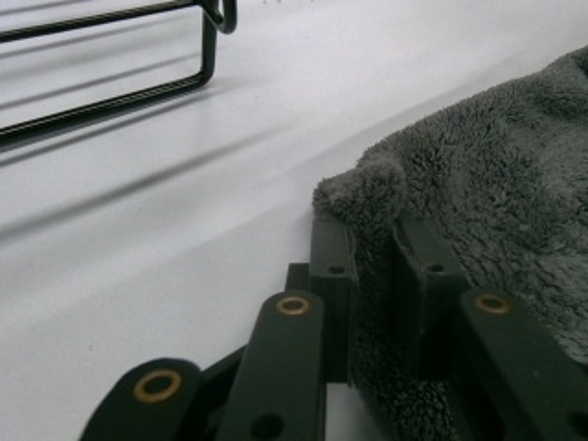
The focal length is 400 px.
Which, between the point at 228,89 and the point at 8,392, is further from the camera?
the point at 228,89

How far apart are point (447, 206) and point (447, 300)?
0.035 m

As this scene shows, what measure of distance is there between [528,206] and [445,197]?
2.3 cm

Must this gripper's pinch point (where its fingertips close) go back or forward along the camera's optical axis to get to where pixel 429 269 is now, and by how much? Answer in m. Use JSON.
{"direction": "back", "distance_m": 0.039}

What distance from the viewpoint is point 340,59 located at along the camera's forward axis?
15.6 cm

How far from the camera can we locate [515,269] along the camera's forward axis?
9.5 centimetres

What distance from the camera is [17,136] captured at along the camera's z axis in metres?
0.116

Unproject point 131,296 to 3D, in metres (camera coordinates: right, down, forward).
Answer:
(-0.040, 0.019, 0.103)

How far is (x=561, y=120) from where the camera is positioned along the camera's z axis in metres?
0.119

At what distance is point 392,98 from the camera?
0.152 m

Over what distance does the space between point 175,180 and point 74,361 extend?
0.053m

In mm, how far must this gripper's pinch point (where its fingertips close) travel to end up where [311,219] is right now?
18

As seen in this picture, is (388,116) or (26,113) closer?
(26,113)

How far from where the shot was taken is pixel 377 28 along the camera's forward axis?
16.9 centimetres

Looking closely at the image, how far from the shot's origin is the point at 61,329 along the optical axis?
97 millimetres

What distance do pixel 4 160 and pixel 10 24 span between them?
0.169 feet

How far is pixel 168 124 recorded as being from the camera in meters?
0.128

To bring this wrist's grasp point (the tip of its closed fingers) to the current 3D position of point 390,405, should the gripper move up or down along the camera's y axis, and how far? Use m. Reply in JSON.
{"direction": "down", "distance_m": 0.031}

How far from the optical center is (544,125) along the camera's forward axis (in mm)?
116

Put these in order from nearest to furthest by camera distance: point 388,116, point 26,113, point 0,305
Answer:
1. point 0,305
2. point 26,113
3. point 388,116

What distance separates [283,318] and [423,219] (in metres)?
0.043

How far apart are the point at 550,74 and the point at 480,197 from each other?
0.175ft

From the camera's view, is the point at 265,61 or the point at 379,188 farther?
the point at 265,61

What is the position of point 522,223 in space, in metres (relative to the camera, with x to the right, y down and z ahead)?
(0.060, 0.001, 0.099)

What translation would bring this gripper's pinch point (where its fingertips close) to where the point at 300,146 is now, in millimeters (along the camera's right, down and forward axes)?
(-16, -32, 21)

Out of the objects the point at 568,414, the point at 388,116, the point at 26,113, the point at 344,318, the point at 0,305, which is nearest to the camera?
the point at 568,414

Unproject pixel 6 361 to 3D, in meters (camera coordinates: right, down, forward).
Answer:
(-0.063, 0.031, 0.093)
